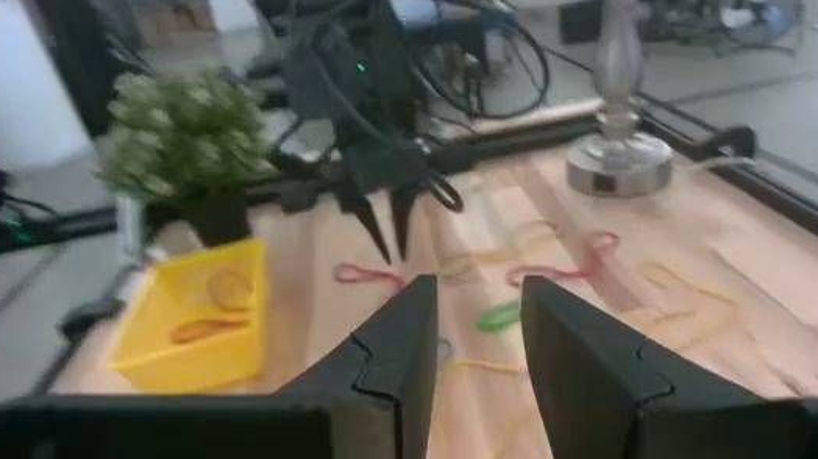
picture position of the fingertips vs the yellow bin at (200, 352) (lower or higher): higher
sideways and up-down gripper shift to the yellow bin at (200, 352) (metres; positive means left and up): 0.189, -0.183
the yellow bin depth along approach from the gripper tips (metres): 0.225
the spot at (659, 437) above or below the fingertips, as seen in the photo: below
